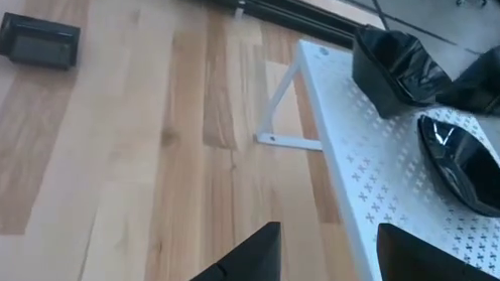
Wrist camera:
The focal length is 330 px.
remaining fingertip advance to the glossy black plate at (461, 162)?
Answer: 169 mm.
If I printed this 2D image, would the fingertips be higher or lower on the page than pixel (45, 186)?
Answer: Lower.
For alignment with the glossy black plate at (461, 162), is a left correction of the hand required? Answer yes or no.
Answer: No.
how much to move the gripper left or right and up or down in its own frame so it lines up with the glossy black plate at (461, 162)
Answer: 127 mm right and 28 mm down.
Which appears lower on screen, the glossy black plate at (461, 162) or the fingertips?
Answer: The fingertips.
